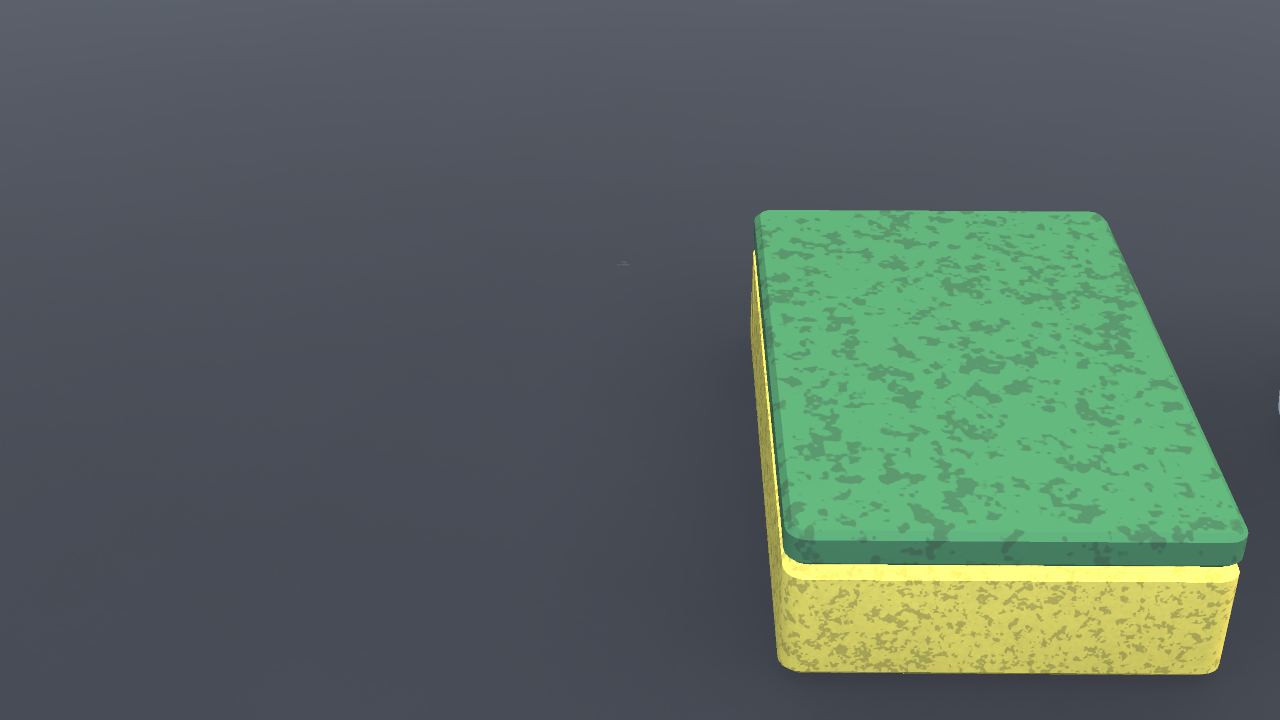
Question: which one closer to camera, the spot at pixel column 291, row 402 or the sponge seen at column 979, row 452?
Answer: the sponge seen at column 979, row 452

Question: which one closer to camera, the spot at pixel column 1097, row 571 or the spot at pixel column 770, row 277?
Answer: the spot at pixel column 1097, row 571

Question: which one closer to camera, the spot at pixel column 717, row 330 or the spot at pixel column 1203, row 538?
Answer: the spot at pixel column 1203, row 538

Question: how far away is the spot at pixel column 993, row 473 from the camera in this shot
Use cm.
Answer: 26 cm

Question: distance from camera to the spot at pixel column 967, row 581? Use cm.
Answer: 26 cm

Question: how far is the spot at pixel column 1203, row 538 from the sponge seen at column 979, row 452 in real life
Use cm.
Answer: 3 cm

